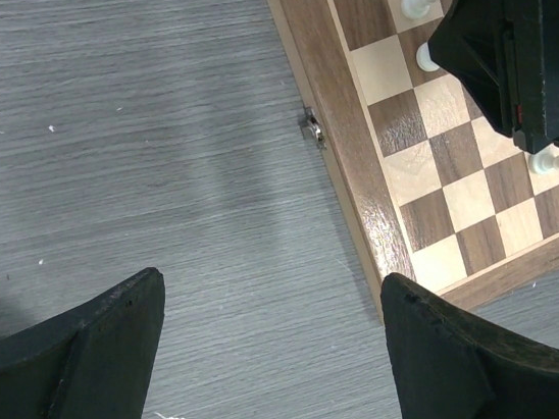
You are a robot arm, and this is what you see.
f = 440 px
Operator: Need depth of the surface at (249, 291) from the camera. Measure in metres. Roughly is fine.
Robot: Maybe 0.27 metres.
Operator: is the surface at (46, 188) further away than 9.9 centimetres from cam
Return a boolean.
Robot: True
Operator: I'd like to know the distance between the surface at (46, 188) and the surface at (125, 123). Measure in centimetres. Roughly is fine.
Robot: My estimate is 6 centimetres.
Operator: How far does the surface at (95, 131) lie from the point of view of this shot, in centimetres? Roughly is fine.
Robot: 24 centimetres.
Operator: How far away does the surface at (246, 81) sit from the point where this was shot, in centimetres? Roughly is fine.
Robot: It's about 25 centimetres away.
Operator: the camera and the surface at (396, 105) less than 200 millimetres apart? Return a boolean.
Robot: False
